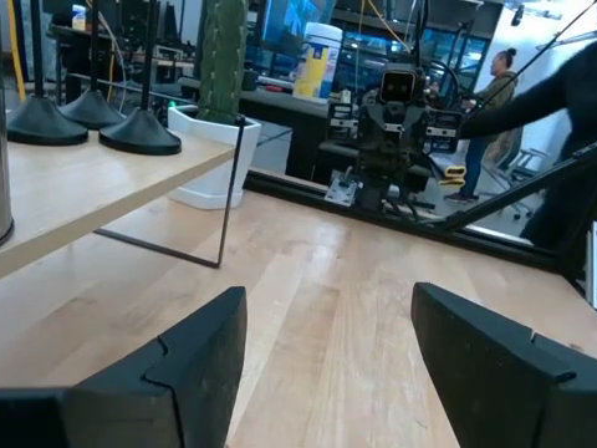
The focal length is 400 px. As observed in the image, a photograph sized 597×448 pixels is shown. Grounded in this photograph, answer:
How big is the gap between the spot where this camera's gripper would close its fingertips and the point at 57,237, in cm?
14.1

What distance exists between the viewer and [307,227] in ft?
2.182

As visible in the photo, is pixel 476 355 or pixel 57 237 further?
pixel 57 237

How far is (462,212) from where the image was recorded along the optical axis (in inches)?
28.78

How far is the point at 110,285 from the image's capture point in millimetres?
396

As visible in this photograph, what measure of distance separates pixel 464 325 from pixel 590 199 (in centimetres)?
76.6

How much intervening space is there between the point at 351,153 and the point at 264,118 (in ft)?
0.847

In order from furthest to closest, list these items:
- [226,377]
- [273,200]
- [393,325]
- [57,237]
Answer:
[273,200] → [393,325] → [57,237] → [226,377]

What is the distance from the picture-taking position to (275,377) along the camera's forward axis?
0.329 meters

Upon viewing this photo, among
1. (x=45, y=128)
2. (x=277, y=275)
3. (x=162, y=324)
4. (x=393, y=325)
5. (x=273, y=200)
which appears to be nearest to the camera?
(x=45, y=128)

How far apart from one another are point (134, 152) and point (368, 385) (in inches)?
10.86

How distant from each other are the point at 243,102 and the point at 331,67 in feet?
0.954

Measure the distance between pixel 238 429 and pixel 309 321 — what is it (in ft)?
0.512

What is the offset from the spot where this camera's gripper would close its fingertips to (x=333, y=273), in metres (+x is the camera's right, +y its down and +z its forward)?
(0.039, 0.045, 0.424)

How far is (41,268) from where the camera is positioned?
0.397 meters

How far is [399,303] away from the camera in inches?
19.52

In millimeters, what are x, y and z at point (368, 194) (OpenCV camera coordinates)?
(131, -55, 758)

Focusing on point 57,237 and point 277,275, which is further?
point 277,275

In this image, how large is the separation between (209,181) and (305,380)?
1.243ft

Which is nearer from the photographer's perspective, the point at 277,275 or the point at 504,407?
the point at 504,407

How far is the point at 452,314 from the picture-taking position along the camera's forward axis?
0.085m

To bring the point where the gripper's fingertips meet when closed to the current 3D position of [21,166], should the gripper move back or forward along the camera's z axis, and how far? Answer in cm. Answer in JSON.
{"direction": "forward", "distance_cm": 13.2}

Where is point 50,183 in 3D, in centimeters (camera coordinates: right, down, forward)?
(-14.3, -2.3, 22.7)

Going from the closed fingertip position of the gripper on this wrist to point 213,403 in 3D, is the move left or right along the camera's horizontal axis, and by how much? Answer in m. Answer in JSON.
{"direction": "left", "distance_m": 0.024}

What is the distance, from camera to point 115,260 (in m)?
0.440

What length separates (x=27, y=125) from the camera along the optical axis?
288 millimetres

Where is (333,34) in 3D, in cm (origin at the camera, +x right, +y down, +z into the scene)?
(10.1, -54.6, 116.2)
